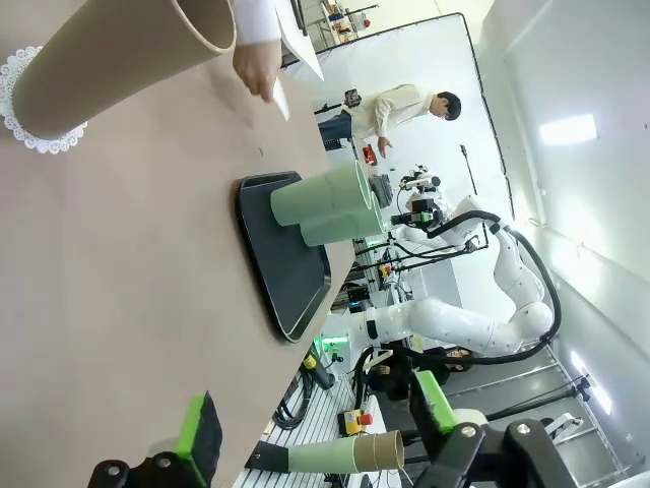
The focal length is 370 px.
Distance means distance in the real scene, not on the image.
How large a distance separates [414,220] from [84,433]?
3.164ft

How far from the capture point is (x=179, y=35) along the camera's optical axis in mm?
156

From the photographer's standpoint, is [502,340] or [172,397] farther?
[502,340]

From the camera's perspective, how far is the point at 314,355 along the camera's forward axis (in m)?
0.920

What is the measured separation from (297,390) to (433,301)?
45.7 cm

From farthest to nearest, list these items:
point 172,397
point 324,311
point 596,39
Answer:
point 596,39
point 324,311
point 172,397

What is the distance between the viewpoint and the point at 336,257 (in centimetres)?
98.5

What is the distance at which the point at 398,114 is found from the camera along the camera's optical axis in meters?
2.521

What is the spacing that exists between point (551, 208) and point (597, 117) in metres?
1.354

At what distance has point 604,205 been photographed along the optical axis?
2216 millimetres

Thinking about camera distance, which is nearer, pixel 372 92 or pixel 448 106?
pixel 448 106

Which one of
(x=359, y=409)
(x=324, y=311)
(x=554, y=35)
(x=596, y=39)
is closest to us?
(x=324, y=311)

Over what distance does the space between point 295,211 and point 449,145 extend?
316.3 centimetres

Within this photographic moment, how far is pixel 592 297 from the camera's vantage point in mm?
2590

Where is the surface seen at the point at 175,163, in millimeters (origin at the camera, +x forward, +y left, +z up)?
(382, 161, 97)

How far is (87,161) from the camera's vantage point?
0.845 ft

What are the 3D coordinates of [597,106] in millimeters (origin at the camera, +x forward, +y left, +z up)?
(1971, -2011, 1043)

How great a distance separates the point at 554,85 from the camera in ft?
8.222

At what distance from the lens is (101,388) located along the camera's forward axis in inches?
8.75

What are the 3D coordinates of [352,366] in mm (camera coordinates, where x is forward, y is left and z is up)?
(1127, -106, -366)

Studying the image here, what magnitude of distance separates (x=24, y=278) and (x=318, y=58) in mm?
3739

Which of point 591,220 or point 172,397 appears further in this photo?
point 591,220

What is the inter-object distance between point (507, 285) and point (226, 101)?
937 millimetres
